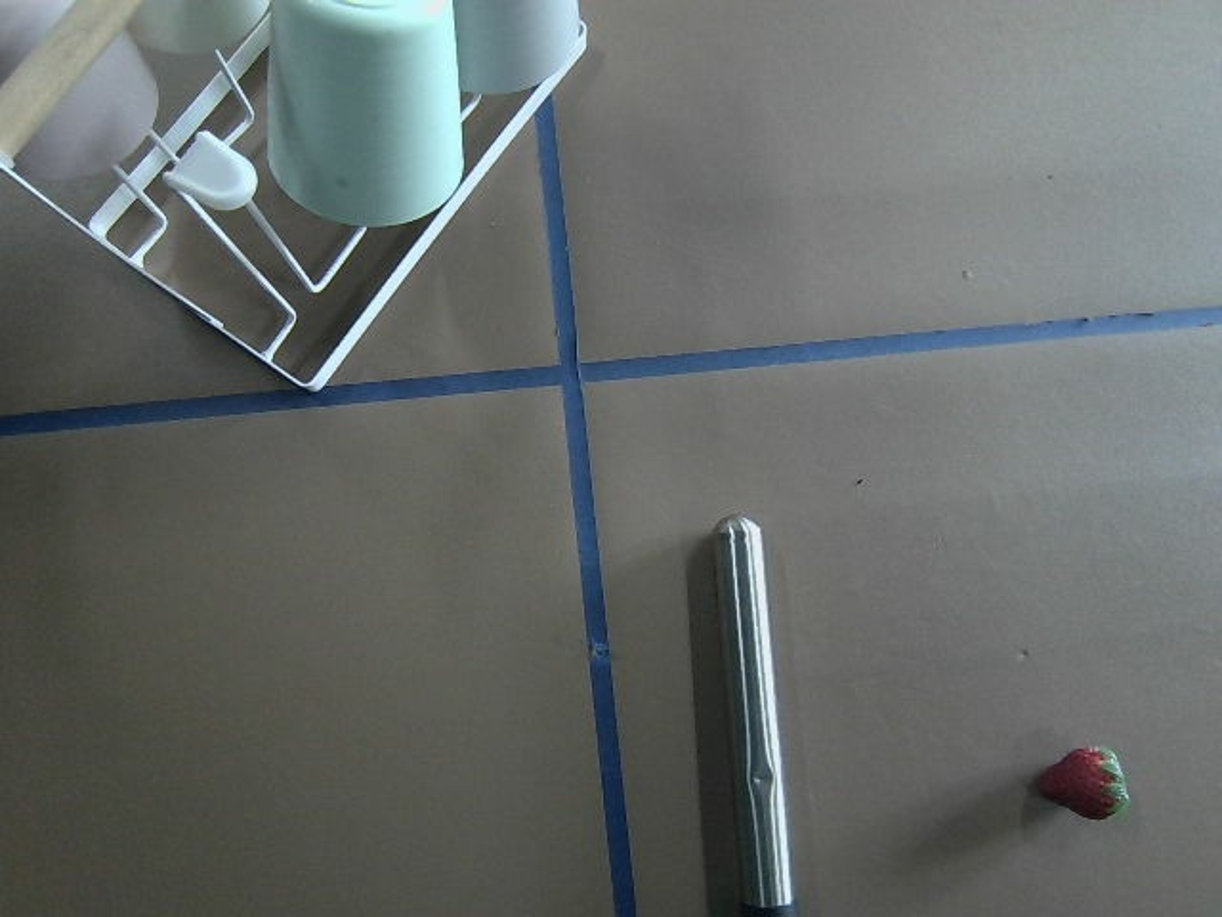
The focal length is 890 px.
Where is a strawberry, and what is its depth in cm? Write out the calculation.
Location: (1083, 782)
Edges: (1060, 805), (1120, 765)
Span in the image = sqrt((1120 - 1060)^2 + (805 - 765)^2) = 72 px
Real span: about 3.3 cm
Depth = focal length * real span / span in the image = 890 * 3.3 / 72 = 40.8 cm
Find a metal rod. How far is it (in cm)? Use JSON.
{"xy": [766, 870], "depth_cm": 39.5}
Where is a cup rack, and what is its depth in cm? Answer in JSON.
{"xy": [210, 180], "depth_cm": 27.4}
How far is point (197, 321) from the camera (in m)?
0.423
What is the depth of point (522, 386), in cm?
43.0
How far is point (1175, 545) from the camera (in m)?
0.441
